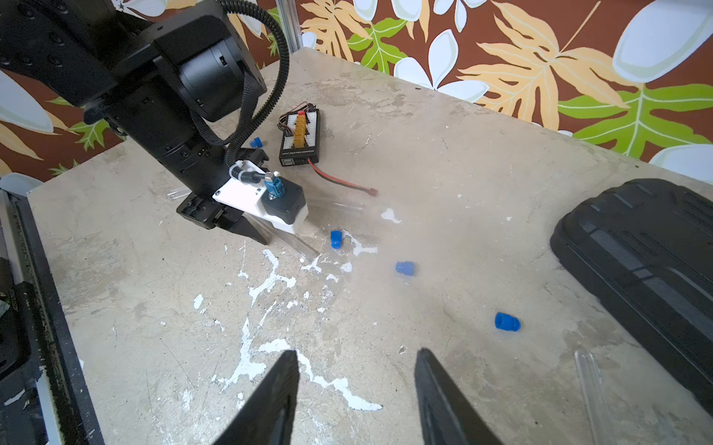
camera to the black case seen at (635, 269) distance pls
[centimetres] About 22.9 cm.
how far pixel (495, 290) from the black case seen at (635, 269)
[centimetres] Straight line: 11.8 cm.
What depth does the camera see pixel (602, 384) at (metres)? I'd say 0.234 m.
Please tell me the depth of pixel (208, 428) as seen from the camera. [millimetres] Looks like 241 mm.
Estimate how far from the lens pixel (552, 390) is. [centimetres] It's about 23.5 cm away.
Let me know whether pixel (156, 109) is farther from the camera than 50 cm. No
